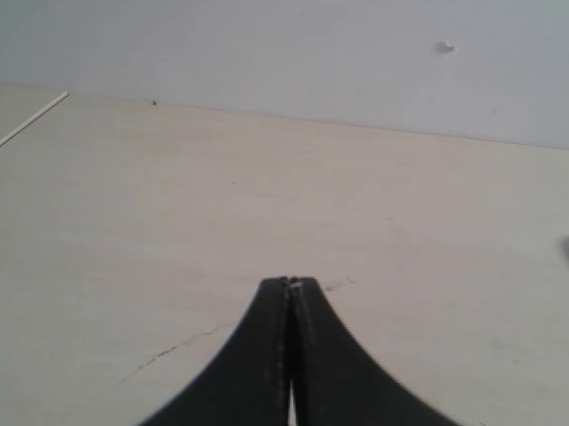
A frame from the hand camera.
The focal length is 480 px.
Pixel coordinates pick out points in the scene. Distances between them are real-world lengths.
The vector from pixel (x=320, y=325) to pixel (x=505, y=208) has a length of 49 cm.
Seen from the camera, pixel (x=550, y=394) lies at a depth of 33 cm.
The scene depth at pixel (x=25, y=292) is 37 cm.
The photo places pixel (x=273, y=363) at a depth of 8 cm.
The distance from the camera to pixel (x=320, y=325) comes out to 9 cm.
